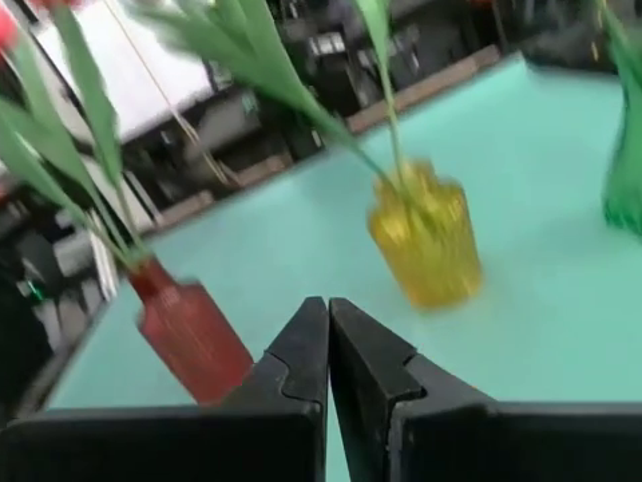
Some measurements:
The red ribbed vase at column 187, row 332 lies, in relation to the yellow vase at column 428, row 252, on the left side of it in the image.
The vertical direction in the picture that takes the red ribbed vase at column 187, row 332 to the yellow vase at column 428, row 252 is up.
